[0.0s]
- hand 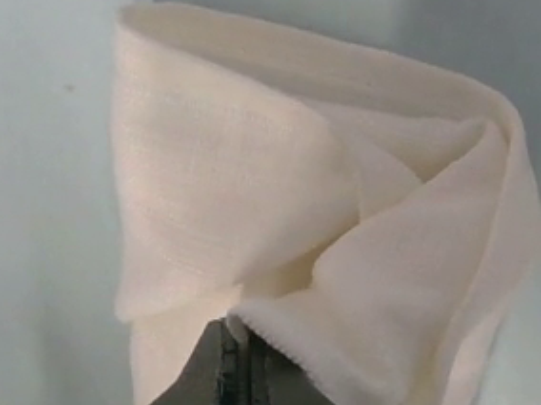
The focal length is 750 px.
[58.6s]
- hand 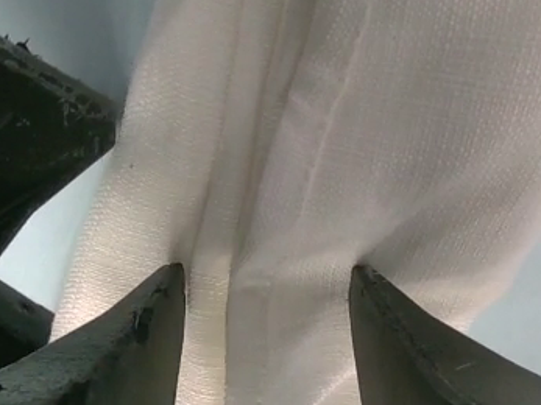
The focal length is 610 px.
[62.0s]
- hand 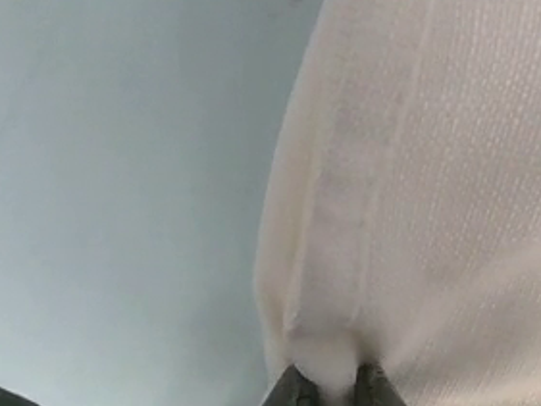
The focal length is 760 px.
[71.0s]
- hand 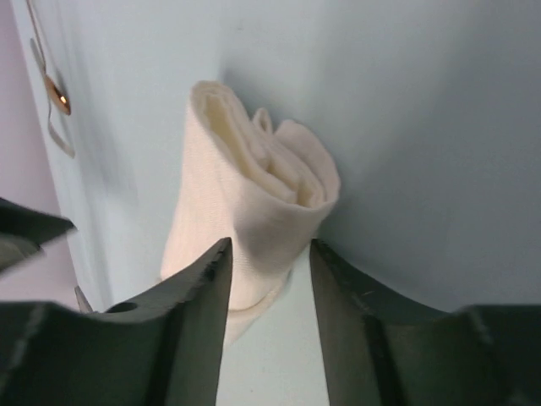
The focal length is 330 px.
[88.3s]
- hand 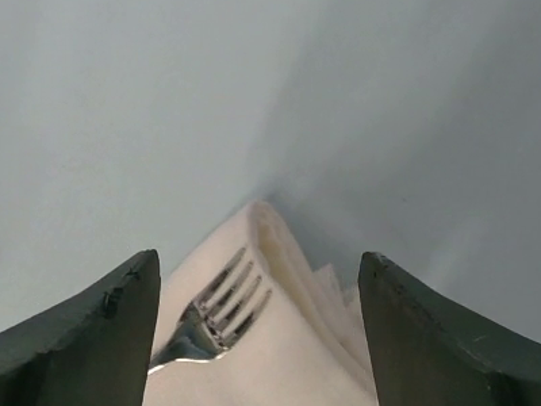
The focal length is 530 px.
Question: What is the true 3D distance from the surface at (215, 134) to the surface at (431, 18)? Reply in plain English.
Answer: ~9.7 cm

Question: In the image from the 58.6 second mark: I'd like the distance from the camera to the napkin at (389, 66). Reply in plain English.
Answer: I'd estimate 11.9 cm.

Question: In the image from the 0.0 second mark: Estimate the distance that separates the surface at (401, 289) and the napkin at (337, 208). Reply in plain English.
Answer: The distance is about 2.1 cm.

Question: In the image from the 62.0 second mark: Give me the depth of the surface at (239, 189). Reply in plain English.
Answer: 14.1 cm or so.

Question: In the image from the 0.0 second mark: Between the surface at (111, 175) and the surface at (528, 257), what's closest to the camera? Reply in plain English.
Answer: The surface at (528, 257), by the look of it.

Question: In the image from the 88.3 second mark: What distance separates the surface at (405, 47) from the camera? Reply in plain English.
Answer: 19.4 cm.

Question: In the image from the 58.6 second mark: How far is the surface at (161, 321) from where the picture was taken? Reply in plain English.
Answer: It's roughly 12.0 cm from the lens.

